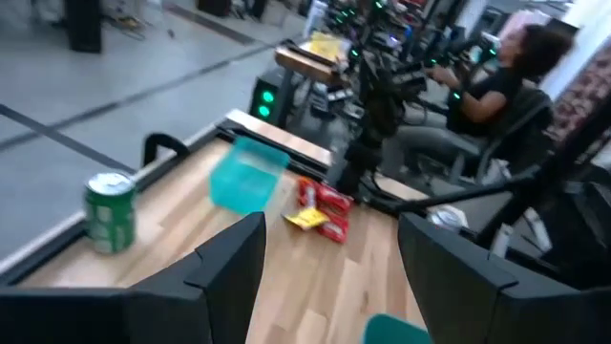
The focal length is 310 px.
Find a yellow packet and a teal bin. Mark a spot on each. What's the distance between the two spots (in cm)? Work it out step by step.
Yellow packet: pixel (308, 219), depth ≈ 65.7 cm
Teal bin: pixel (244, 176), depth ≈ 72.6 cm
Offset in the image plane ≈ 17.5 cm
Depth offset = 72.6 − 65.7 = 6.9 cm
Distance = √(offset in the image plane² + depth offset²) = √(17.5² + 6.9²) = 18.8 cm
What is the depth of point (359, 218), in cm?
74.2
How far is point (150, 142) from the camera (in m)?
0.673
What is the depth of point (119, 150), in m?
1.975
